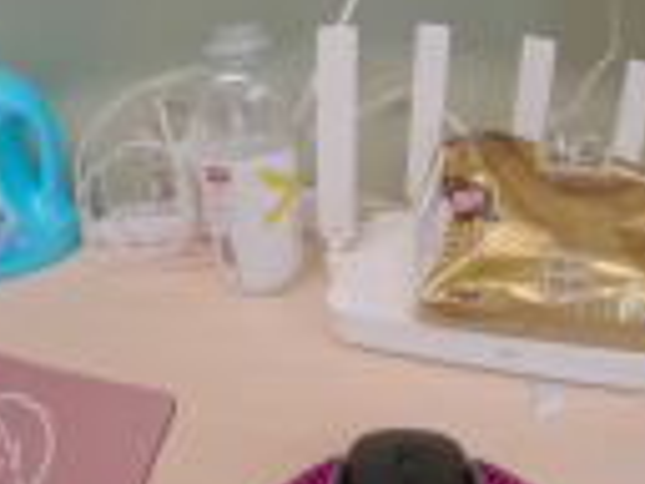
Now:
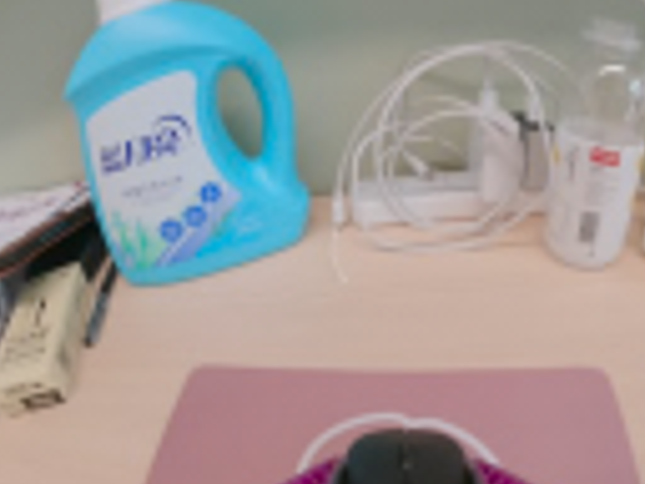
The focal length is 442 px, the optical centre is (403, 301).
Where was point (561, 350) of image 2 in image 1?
[157, 371]
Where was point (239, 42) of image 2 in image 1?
[15, 100]
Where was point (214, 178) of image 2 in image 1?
[0, 206]
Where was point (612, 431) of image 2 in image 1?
[140, 454]
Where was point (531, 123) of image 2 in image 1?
hidden
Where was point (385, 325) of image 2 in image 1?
[62, 329]
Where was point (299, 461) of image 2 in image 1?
out of view
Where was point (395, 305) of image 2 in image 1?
[78, 314]
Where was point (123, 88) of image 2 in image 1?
out of view
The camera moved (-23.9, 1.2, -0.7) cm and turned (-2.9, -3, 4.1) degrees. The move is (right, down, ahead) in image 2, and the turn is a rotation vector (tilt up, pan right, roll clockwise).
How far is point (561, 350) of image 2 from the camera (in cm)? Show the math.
Match in image 1: (157, 371)
Lens distortion: too large to triangulate
Depth by eye ≈ 26.3 cm
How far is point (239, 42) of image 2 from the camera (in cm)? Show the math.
Match in image 1: (15, 100)
Lens distortion: too large to triangulate
Depth by eye ≈ 25.6 cm
